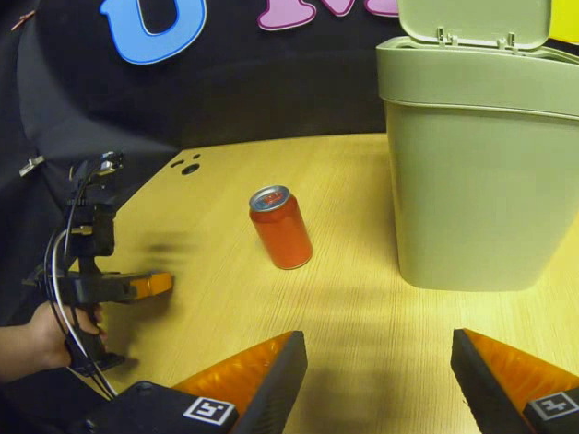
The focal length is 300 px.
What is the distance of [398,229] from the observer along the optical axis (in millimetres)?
287

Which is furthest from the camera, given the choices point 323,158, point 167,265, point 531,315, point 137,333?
point 323,158

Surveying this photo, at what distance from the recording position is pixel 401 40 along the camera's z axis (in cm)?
27.1

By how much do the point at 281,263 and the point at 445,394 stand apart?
27.3 cm

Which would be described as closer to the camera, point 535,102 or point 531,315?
point 535,102

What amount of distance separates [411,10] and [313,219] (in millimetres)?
377

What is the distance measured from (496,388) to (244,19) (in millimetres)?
672

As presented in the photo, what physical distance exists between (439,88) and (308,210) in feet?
1.19

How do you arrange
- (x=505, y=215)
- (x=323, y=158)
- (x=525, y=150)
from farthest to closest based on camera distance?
(x=323, y=158)
(x=505, y=215)
(x=525, y=150)

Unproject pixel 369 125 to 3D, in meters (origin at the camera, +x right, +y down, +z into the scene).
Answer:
(0.174, -0.240, 0.635)

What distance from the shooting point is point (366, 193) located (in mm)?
497

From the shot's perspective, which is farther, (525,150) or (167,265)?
(167,265)

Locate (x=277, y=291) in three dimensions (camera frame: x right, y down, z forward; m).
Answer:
(-0.019, 0.110, 0.381)

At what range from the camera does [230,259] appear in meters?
0.46

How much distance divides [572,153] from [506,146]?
2.24 inches

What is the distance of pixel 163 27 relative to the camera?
48.5cm

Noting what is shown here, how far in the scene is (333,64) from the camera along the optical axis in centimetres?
51.8

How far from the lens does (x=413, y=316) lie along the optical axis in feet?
0.96

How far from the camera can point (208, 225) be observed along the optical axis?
0.54 metres

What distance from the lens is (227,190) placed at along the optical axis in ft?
2.06

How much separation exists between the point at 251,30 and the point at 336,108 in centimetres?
27.7

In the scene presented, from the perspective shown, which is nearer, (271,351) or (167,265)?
(271,351)

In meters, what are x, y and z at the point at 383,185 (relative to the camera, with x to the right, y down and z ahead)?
(0.164, -0.064, 0.503)
